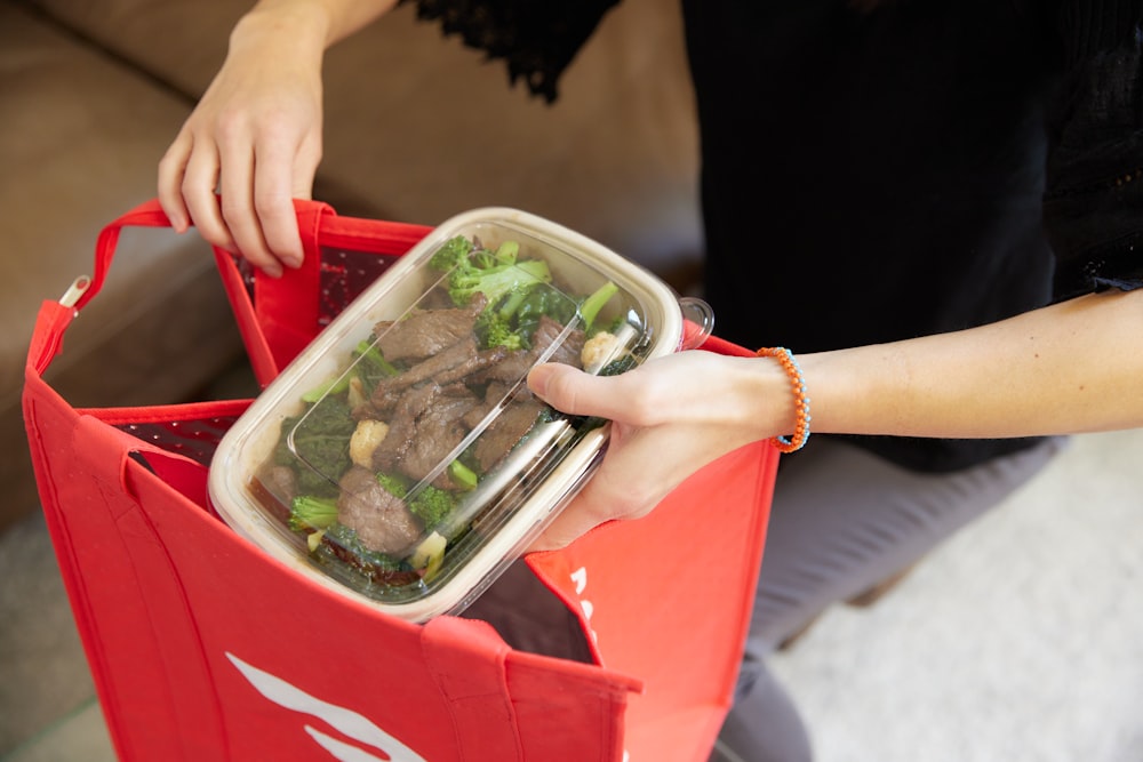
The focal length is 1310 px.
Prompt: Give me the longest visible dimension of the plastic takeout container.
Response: Looks like 21.8cm.

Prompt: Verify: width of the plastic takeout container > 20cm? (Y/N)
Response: N

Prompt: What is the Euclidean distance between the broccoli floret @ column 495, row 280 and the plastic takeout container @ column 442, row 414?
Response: It comes to 7.8cm.

